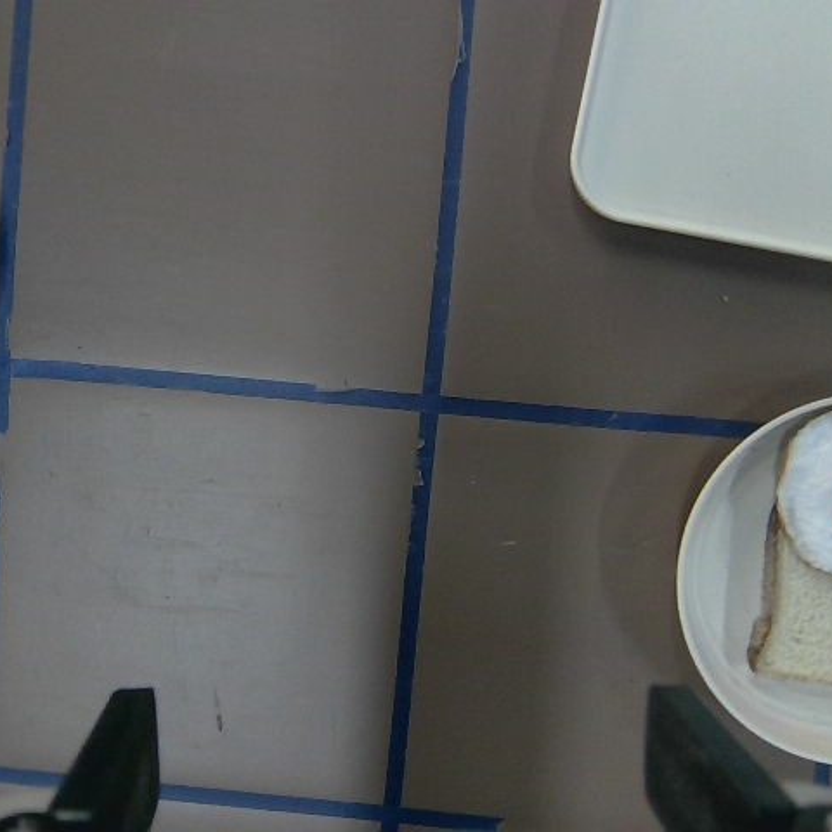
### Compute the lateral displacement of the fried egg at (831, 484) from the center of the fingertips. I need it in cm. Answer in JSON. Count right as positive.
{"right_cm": 24.2}

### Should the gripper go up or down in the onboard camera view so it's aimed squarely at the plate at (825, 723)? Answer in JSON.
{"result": "down"}

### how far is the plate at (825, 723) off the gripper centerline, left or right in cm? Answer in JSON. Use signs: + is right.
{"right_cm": 25.6}

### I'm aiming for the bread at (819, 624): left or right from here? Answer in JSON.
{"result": "right"}

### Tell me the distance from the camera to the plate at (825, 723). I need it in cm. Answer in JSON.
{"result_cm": 43.9}

